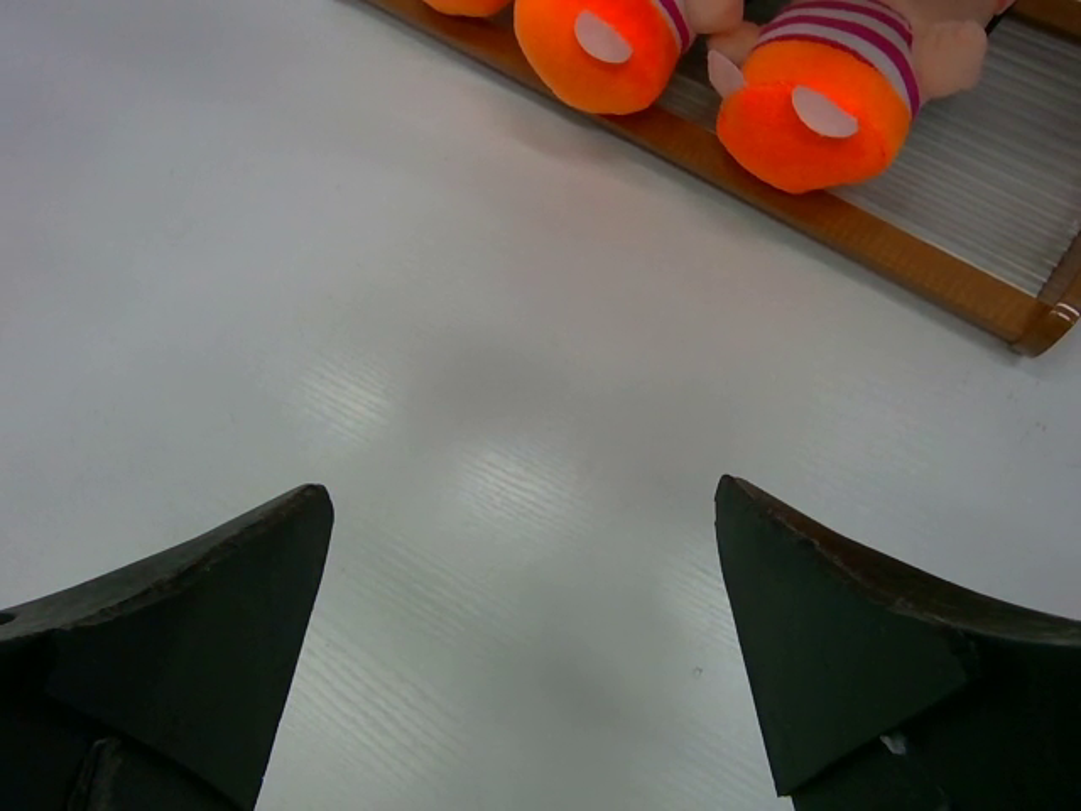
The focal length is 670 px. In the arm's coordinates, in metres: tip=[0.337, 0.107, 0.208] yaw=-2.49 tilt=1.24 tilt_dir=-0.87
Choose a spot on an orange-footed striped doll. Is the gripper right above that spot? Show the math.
Orange-footed striped doll: pixel (823, 88)
Going straight down, the gripper lands at: (588, 586)
Gap right in the image ~ 0.111 m
Gap up in the image ~ 0.183 m
Image right, in the arm's axes = (cos(yaw), sin(yaw)) = (cos(-2.49), sin(-2.49)) = (-0.795, -0.606)
Image up, in the arm's axes = (-sin(yaw), cos(yaw)) = (0.606, -0.795)
Move = gap right * image right + gap up * image up = 0.111 * (-0.795, -0.606) + 0.183 * (0.606, -0.795) = (0.023, -0.213) m
Goal = tip + move = (0.337, 0.107) + (0.023, -0.213) = (0.360, -0.106) m
Length of the move = sqrt(0.023**2 + (-0.213)**2) = 0.214 m
Lined up (within 0.02 m)? 0.214 >= 0.02, so no
